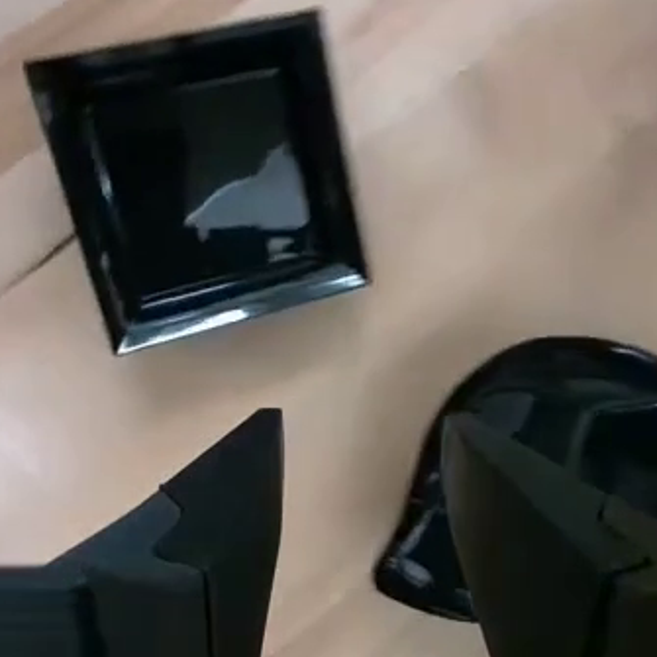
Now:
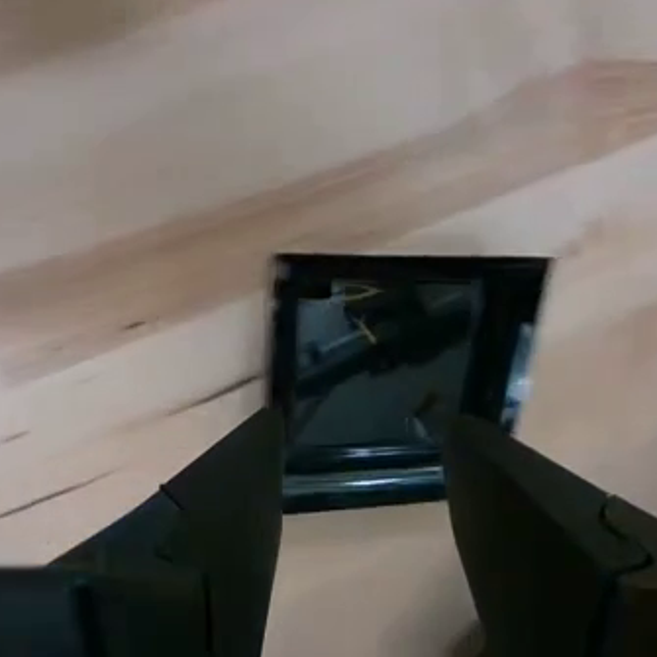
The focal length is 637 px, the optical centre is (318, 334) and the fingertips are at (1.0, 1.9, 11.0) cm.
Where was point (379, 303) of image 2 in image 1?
[173, 122]
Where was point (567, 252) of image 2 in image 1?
[362, 23]
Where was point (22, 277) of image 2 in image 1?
out of view
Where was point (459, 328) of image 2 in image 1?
[270, 131]
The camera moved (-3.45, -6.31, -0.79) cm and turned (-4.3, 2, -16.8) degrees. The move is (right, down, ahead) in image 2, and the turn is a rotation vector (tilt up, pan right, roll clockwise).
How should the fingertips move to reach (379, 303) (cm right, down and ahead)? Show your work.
In image 1: (173, 122)
Lens distortion: small
Without the rotation = (173, 122) rotated by (4.3, -2, 16.8) degrees = (222, 28)
Disparity in y = 28 - 303 = -275 px
Pixels from centre = 28 - 334 = -306 px
Depth = (focal length * move down - pixels from centre * move ahead) / disparity = (637 * (-6.31) - (-306) * (-0.79)) / (-275) = (-4019.47 - 241.74) / (-275) = -4261.21 / (-275) = 15.5 cm
Right of the camera = (x - centre x) * depth / focal length = (379 - 318) * 15.5 / 637 = 1.5 cm
Down from the camera = (y - centre y) * depth / focal length = (303 - 334) * 15.5 / 637 = -0.8 cm
From the fingertips = (right, down, depth) - fingertips = (1.5, -0.8, 15.5) - (1.0, 1.9, 11.0) = (0.5, -2.7, 4.5) cm
If I closed now, would that point be between the fingertips? no
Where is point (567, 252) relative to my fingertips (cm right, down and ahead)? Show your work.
In image 1: (362, 23)
Lens distortion: small
Without the rotation = (362, 23) rotated by (4.3, -2, 16.8) degrees = (439, -12)
Disparity in y = -12 - 252 = -264 px
Pixels from centre = -12 - 334 = -346 px
Depth = (focal length * move down - pixels from centre * move ahead) / disparity = (637 * (-6.31) - (-346) * (-0.79)) / (-264) = (-4019.47 - 273.34) / (-264) = -4292.81 / (-264) = 16.3 cm
Right of the camera = (x - centre x) * depth / focal length = (567 - 318) * 16.3 / 637 = 6.4 cm
Down from the camera = (y - centre y) * depth / focal length = (252 - 334) * 16.3 / 637 = -2.1 cm
From the fingertips = (right, down, depth) - fingertips = (6.4, -2.1, 16.3) - (1.0, 1.9, 11.0) = (5.4, -4.0, 5.3) cm
If I closed now, would that point be between the fingertips? no
